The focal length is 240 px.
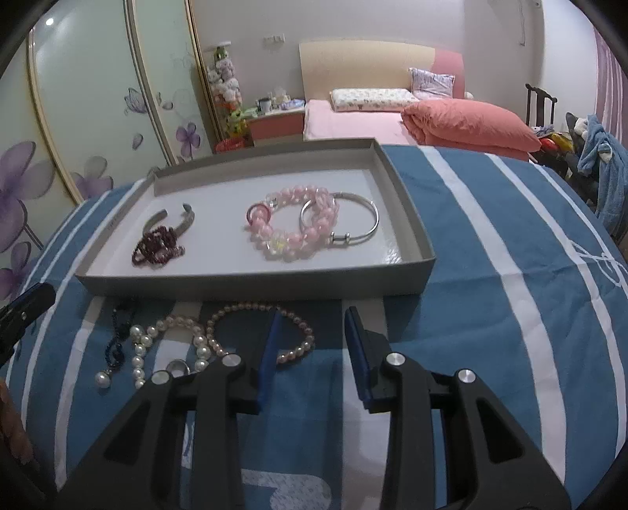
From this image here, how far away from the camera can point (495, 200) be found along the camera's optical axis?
22.3cm

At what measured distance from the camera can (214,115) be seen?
72.87 inches

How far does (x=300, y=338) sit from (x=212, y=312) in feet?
0.23

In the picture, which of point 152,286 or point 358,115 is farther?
point 358,115

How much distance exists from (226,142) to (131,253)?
1.96 metres

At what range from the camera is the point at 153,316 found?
16.4cm

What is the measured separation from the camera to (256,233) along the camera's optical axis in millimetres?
214

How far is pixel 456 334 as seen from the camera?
0.13 meters

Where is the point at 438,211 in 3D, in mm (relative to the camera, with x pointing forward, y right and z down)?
(215, 125, -44)

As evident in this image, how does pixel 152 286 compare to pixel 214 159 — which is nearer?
pixel 152 286

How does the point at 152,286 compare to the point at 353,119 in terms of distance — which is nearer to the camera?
the point at 152,286

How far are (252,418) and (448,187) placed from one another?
29.1 centimetres

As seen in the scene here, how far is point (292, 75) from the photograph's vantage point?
1670mm

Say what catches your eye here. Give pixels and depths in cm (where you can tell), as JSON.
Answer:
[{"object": "small pink bead bracelet", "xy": [309, 331]}, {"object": "tray", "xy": [412, 220], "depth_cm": 16.9}]

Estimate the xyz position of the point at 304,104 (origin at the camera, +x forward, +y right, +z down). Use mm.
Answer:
(1752, -70, -1284)

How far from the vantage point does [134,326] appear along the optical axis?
145 mm

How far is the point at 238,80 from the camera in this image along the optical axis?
1677mm

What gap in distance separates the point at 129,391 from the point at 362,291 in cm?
18.7
